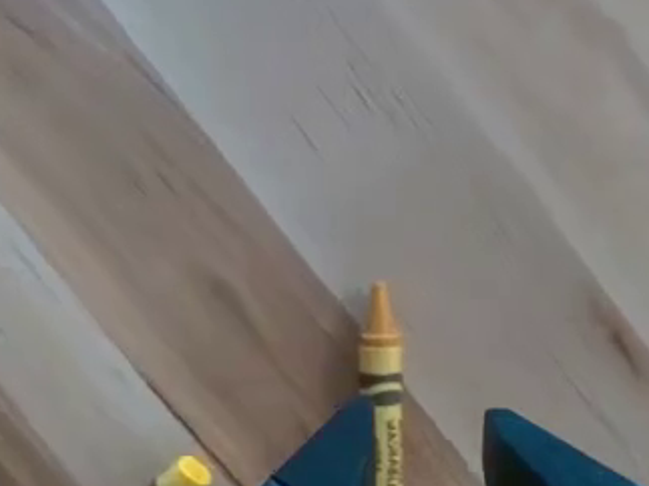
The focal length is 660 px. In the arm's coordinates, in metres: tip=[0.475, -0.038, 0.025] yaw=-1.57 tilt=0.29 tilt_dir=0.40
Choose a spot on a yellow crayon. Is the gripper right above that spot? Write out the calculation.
Yellow crayon: at (382, 338)
Where the gripper would land: (449, 395)
Gap right in the picture ≈ -0.014 m
Gap up in the picture ≈ 0.012 m
Picture right, in the arm's axes = (cos(yaw), sin(yaw)) = (cos(-1.57), sin(-1.57)) = (0.001, -1.000)
Picture up, in the arm's axes = (-sin(yaw), cos(yaw)) = (1.000, 0.001)
Move = gap right · picture right + gap up · picture up = -0.014 · (0.001, -1.000) + 0.012 · (1.000, 0.001) = (0.012, 0.014) m
Target = tip + move = (0.475, -0.038) + (0.012, 0.014) = (0.487, -0.024) m
Length of the move = √(0.012² + 0.014²) = 0.018 m
Lined up (within 0.02 m)? 0.018 < 0.02, so yes
